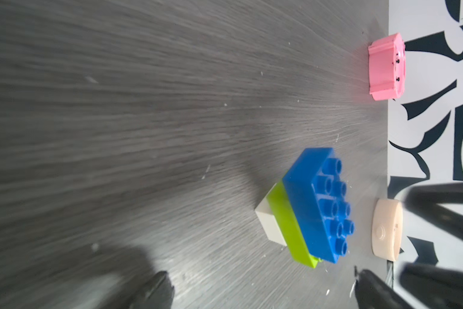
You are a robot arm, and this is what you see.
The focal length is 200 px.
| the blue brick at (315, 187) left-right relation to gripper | right |
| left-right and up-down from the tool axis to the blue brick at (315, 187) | right: 27 mm, up: 37 mm |
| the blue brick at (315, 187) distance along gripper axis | 21 mm |
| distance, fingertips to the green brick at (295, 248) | 53 mm |
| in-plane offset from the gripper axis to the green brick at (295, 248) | right: 25 mm, down: 23 mm |
